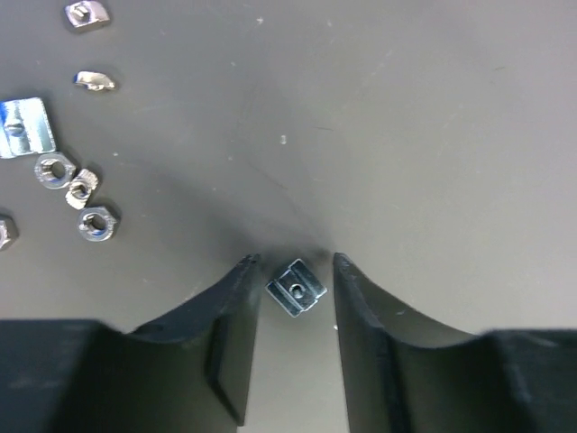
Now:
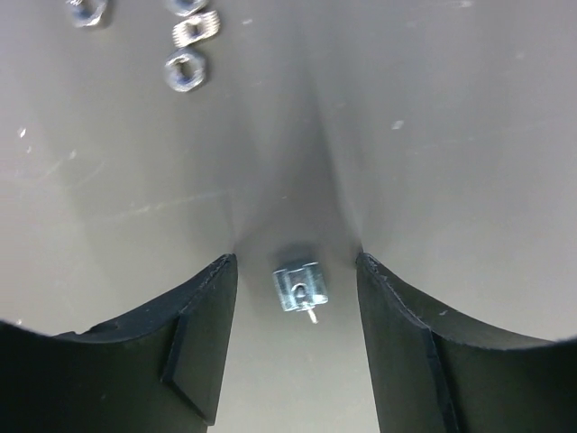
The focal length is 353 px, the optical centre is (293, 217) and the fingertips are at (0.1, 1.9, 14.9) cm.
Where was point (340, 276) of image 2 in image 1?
[326, 276]
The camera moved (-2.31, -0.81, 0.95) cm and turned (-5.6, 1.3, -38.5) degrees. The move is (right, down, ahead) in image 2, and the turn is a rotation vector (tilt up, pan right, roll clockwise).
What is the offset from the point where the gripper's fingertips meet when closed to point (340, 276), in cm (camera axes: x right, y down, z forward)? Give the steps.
Match in image 1: (326, 276)
Lens distortion: small
With the camera's turn undone = (326, 276) rotated by (5.6, -1.3, 38.5) degrees = (286, 248)
Shift in x = 286 − 340 = -54 px
Pixels from centre = 286 − 293 = -7 px
Depth = (focal length × move right − pixels from centre × move ahead) / shift = (353 × (-2.31) − (-7) × 0.95) / (-54) = (-815.43 − (-6.65)) / (-54) = -808.78 / (-54) = 15.0 cm
Right of the camera = (x − centre x) × depth / focal length = (340 − 293) × 15.0 / 353 = 2.0 cm
Down from the camera = (y − centre y) × depth / focal length = (276 − 217) × 15.0 / 353 = 2.5 cm
From the fingertips = (right, down, depth) − fingertips = (2.0, 2.5, 15.0) − (0.1, 1.9, 14.9) = (1.9, 0.6, 0.1) cm
Would the fingertips close on that exact spot? yes
